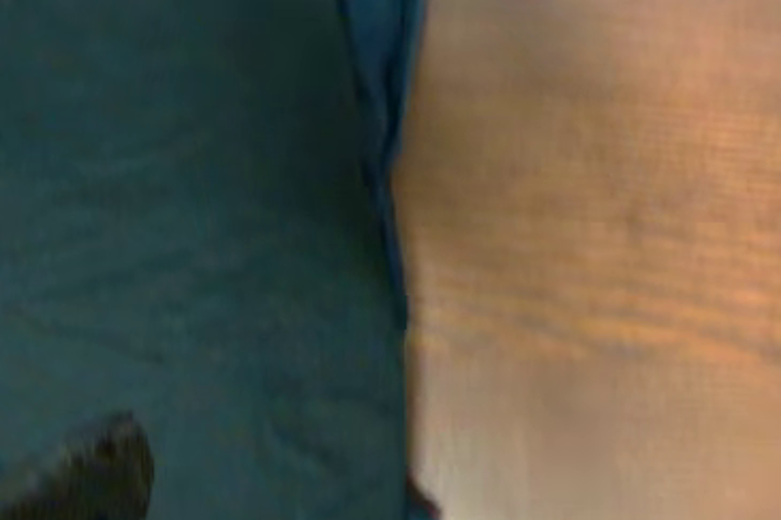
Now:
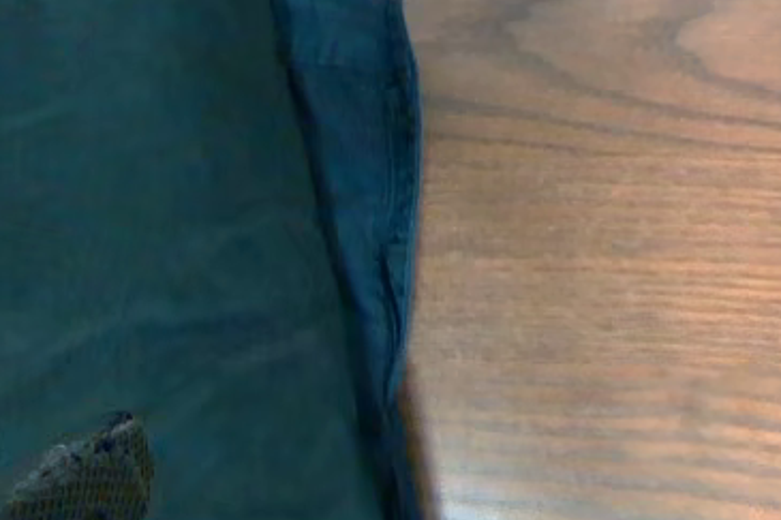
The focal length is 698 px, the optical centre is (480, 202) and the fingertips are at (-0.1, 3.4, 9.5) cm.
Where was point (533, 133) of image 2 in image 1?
[516, 5]
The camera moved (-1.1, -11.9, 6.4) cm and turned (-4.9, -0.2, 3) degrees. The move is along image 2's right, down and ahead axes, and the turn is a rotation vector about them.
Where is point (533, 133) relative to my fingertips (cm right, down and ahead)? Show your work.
Match in image 1: (516, 5)
Lens distortion: small
Corrected for the turn = (516, 5) rotated by (4.9, 0.2, -3) degrees = (507, -63)
Parallax in y = -63 - 133 = -196 px
Pixels from centre = -63 - 202 = -265 px
Depth = (focal length * move down - pixels from centre * move ahead) / parallax = (698 * (-11.9) - (-265) * 6.4) / (-196) = (-8306.2 - (-1696)) / (-196) = -6610.2 / (-196) = 33.7 cm
Right of the camera = (x - centre x) * depth / focal length = (533 - 480) * 33.7 / 698 = 2.6 cm
Down from the camera = (y - centre y) * depth / focal length = (133 - 202) * 33.7 / 698 = -3.3 cm
From the fingertips = (right, down, depth) - fingertips = (2.6, -3.3, 33.7) - (-0.1, 3.4, 9.5) = (2.7, -6.7, 24.2) cm
Between the fingers? no
